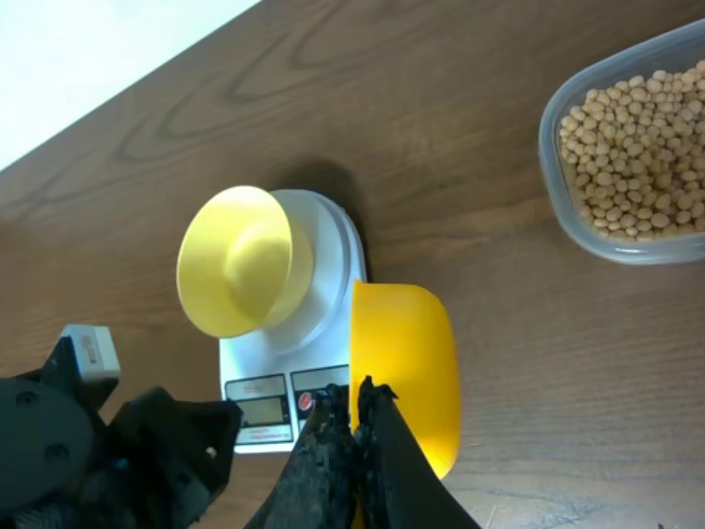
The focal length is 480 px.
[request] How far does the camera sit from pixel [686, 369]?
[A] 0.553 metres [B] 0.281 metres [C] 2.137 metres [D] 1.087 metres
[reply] B
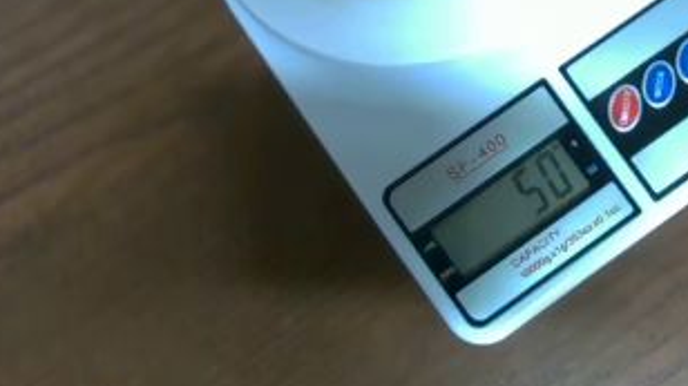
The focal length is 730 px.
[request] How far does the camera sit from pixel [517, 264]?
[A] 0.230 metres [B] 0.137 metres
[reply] A
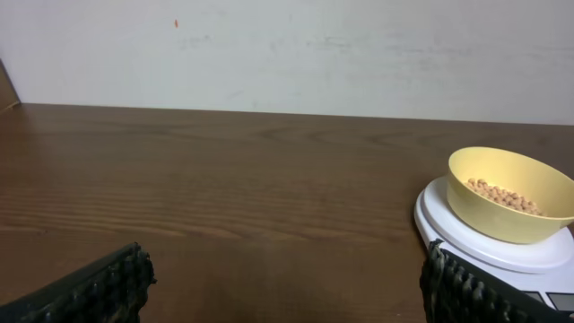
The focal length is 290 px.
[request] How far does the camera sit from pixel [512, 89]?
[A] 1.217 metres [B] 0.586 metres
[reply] B
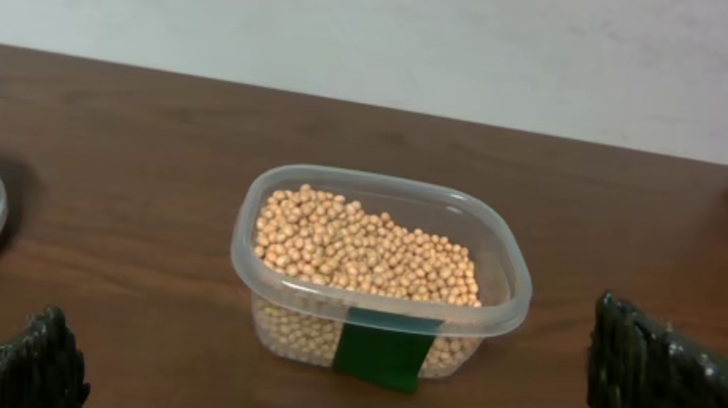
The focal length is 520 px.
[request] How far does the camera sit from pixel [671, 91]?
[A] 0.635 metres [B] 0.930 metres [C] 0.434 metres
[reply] A
